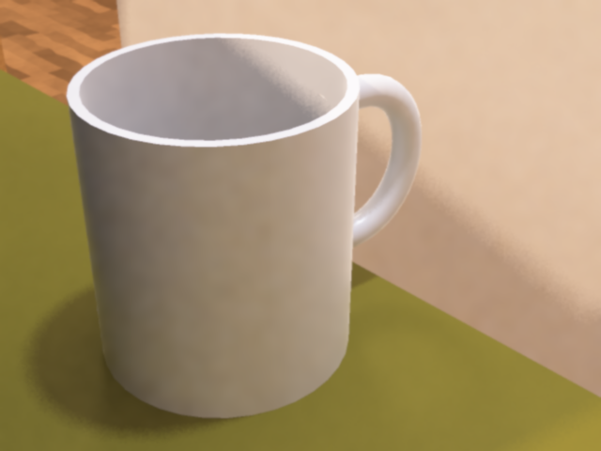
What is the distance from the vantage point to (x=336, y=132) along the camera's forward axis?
218mm

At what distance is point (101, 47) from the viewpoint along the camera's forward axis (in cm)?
272.3

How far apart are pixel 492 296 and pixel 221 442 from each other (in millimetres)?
374

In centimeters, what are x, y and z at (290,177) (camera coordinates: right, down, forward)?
(-0.2, -1.2, 21.3)

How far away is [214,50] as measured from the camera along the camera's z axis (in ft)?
0.876

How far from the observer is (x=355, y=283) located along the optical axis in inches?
11.89

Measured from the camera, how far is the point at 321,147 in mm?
215

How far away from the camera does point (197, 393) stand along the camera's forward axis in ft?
0.792

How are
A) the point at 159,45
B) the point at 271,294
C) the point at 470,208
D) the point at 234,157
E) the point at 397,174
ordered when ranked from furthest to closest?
1. the point at 470,208
2. the point at 397,174
3. the point at 159,45
4. the point at 271,294
5. the point at 234,157

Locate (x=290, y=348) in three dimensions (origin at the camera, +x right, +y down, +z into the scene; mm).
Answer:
(-3, 34, 240)

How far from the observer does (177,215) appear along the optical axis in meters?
0.212

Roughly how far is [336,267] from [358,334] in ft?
0.143

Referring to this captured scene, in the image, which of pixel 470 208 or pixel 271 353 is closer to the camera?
pixel 271 353

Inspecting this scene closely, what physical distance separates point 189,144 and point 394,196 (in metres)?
0.105

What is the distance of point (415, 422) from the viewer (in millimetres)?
245

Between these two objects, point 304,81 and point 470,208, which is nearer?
point 304,81

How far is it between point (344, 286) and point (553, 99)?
0.287 metres
